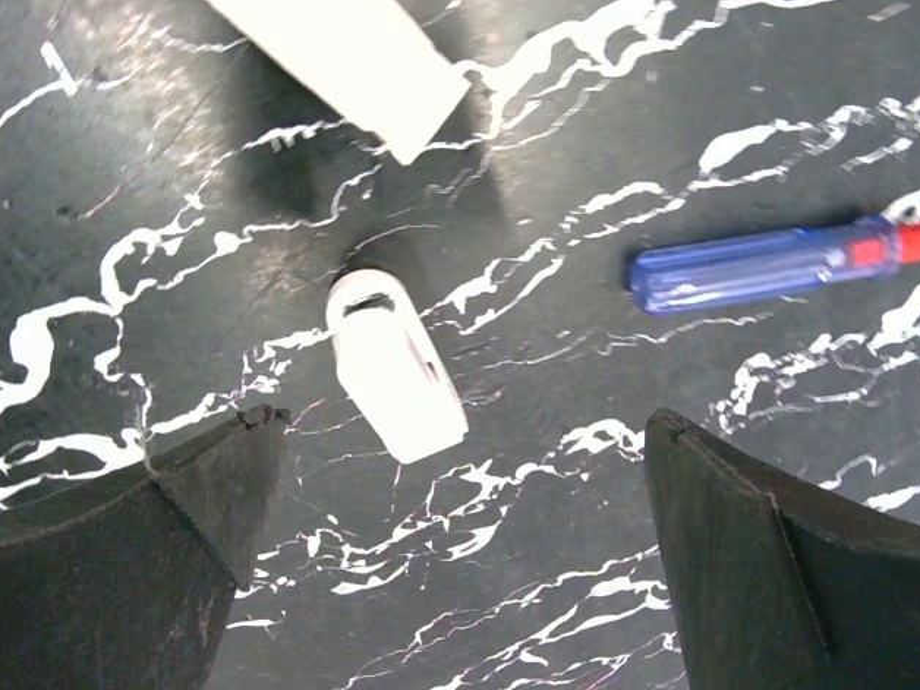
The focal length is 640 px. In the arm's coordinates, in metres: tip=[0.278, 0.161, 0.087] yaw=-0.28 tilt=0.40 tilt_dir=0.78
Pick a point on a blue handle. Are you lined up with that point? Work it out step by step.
Blue handle: pixel (774, 264)
Where the gripper would land: (420, 284)
Offset right in the image ~ 0.123 m
Offset up in the image ~ 0.002 m
Image right, in the arm's axes = (cos(yaw), sin(yaw)) = (cos(-0.28), sin(-0.28)) = (0.961, -0.276)
Image up, in the arm's axes = (-sin(yaw), cos(yaw)) = (0.276, 0.961)
Move = offset right * image right + offset up * image up = 0.123 * (0.961, -0.276) + 0.002 * (0.276, 0.961) = (0.119, -0.032) m
Goal = tip + move = (0.278, 0.161) + (0.119, -0.032) = (0.397, 0.129) m
Length of the move = sqrt(0.119**2 + (-0.032)**2) = 0.123 m
Lined up (within 0.02 m)? 0.123 >= 0.02, so no
